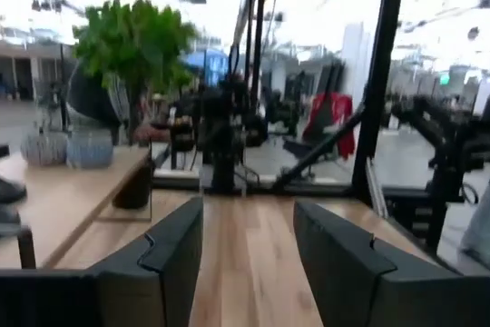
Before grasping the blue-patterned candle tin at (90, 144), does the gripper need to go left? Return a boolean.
True
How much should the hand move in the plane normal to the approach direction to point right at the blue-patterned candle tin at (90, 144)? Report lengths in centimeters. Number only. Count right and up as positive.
-19.5, -5.3
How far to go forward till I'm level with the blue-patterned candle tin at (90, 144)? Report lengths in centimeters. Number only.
28.5
